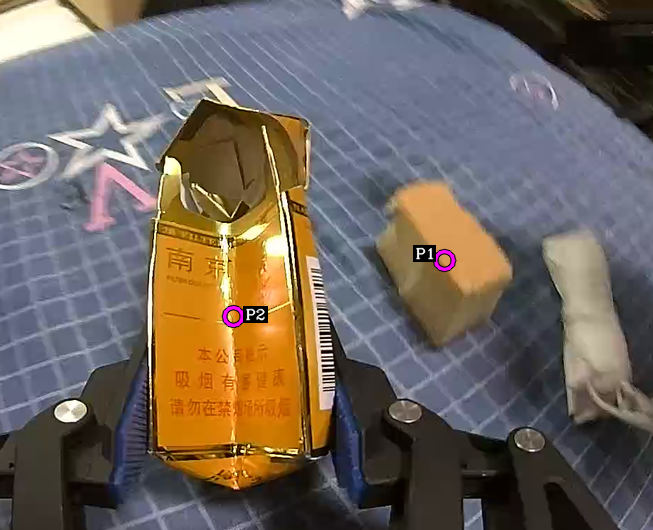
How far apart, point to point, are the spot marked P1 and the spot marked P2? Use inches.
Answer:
2.7 inches
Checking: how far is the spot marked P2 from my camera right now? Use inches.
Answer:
4.0 inches
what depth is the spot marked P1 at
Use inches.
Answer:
5.2 inches
